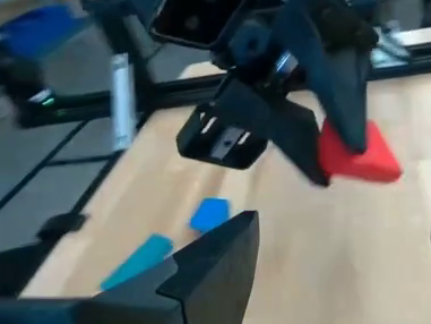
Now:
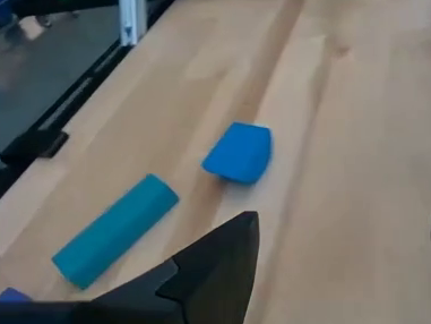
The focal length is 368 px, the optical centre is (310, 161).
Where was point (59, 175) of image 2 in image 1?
[86, 242]
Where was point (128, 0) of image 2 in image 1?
[121, 114]
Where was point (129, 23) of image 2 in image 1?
[123, 132]
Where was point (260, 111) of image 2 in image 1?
[220, 190]
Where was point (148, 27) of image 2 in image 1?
[135, 135]
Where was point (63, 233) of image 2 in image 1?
[98, 276]
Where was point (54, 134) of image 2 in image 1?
[77, 215]
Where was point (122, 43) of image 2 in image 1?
[117, 147]
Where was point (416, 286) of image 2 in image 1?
[309, 275]
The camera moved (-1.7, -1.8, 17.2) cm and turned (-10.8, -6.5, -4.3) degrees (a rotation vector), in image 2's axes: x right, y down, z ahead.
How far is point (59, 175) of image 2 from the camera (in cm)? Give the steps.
Same point in image 1: (86, 242)
Lens distortion: small
Without the rotation = (86, 242) rotated by (10.8, 6.5, 4.3) degrees = (141, 155)
Shift in x = 141 - 59 = 82 px
Pixels from centre = 141 - 310 = -169 px
Depth = (focal length × move right - pixels from centre × move ahead) / shift = (368 × (-1.7) - (-169) × 17.2) / 82 = (-625.6 - (-2906.8)) / 82 = 2281.2 / 82 = 27.8 cm
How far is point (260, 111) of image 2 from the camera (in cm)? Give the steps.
Same point in image 1: (220, 190)
Lens distortion: small
Without the rotation = (220, 190) rotated by (10.8, 6.5, 4.3) degrees = (264, 115)
Shift in x = 264 - 260 = 4 px, too small to triangulate
Estimated depth ≈ 28.0 cm
